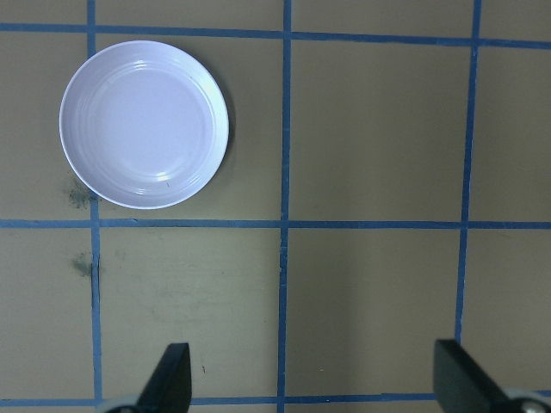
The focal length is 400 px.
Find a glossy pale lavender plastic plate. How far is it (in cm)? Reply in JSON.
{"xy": [144, 112], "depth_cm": 49.3}
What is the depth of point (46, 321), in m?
0.508
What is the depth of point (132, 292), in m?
0.512
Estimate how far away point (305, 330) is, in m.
0.529
